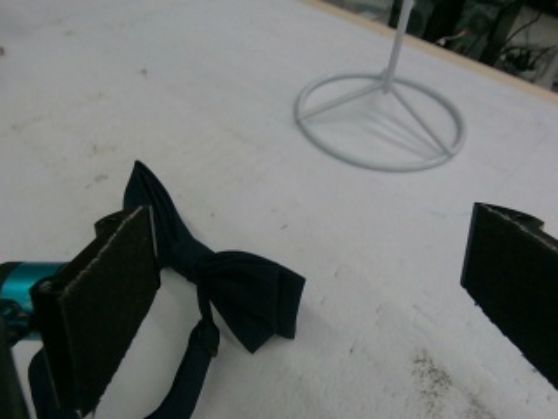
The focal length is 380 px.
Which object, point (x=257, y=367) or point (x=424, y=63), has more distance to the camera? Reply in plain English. Given point (x=257, y=367) and point (x=424, y=63), the farther one from the lens is point (x=424, y=63).
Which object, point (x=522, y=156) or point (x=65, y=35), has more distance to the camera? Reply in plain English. Given point (x=522, y=156) and point (x=65, y=35), the farther one from the lens is point (x=65, y=35).
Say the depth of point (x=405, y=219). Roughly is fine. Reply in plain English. The depth at point (x=405, y=219) is 238 millimeters.
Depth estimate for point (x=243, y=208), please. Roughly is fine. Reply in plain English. The distance from the camera to point (x=243, y=208) comes out to 237 millimeters.
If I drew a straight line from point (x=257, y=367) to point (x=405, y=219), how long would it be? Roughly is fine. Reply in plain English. In the real scene, point (x=257, y=367) and point (x=405, y=219) are separated by 129 millimeters, point to point.
